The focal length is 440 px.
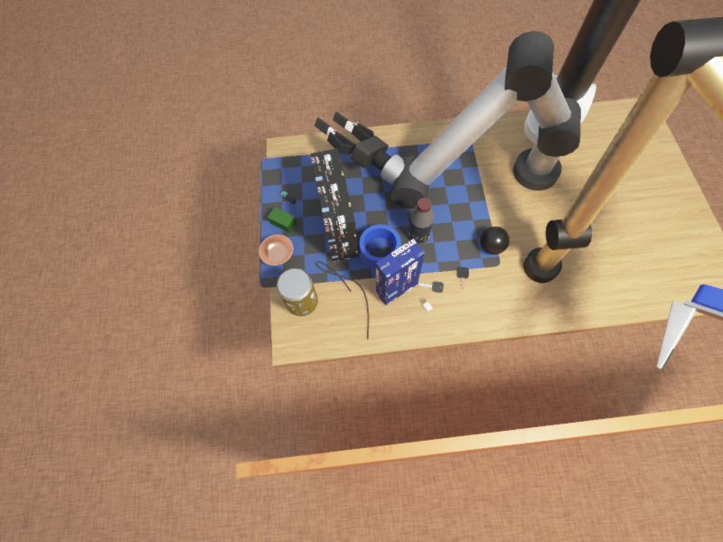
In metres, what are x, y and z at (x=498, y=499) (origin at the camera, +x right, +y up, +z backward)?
(0.466, -0.780, -1.483)

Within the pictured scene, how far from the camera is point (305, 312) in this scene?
0.96 metres

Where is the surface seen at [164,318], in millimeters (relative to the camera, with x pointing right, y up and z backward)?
(-808, -195, -1792)

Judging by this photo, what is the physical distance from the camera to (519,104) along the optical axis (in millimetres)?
2194

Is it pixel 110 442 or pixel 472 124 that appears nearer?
pixel 472 124

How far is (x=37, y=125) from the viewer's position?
224.7 centimetres

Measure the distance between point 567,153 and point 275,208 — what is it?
2.252 ft

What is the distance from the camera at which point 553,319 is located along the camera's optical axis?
0.96 metres

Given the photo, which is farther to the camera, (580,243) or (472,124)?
(472,124)

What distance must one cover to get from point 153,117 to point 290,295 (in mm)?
1840

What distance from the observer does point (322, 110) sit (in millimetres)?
2222

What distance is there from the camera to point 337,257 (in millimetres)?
1024

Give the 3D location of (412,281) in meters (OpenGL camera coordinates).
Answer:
(0.113, -0.023, -0.963)

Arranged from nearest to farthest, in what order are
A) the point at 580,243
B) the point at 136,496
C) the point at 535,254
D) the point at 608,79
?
the point at 580,243 < the point at 535,254 < the point at 136,496 < the point at 608,79

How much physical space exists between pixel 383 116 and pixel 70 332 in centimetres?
170.9

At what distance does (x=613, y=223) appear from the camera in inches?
41.59

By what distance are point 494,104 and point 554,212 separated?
1.132ft

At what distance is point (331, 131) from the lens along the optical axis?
105.0 centimetres

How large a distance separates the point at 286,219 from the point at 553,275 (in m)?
0.63

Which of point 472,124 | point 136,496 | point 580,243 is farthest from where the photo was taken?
point 136,496

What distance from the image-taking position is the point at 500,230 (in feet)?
3.23

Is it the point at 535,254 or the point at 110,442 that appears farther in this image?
the point at 110,442

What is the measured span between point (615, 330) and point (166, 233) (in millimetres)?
1927
